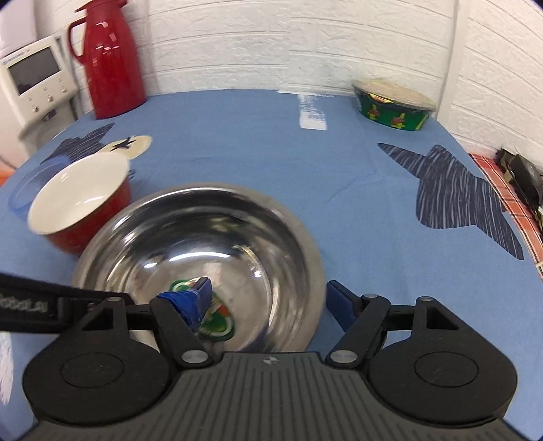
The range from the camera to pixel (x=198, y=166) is 276 millimeters.
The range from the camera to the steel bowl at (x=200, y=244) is 170 millimeters.
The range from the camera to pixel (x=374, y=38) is 383 millimeters.
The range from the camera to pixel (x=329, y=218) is 217 millimeters.
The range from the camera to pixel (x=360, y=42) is 397 millimeters.
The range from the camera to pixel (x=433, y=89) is 425 millimeters.
